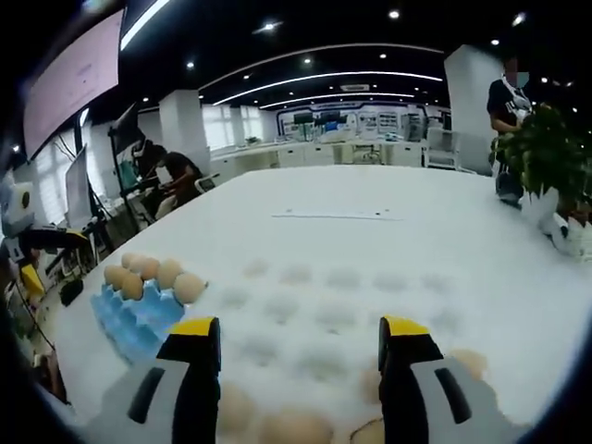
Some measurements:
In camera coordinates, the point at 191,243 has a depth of 378 mm.
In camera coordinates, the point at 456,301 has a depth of 157 mm.
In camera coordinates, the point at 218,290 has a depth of 201 mm.
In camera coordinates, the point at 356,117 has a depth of 5513 mm.
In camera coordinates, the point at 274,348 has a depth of 137 mm.
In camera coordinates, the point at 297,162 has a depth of 2609 mm.
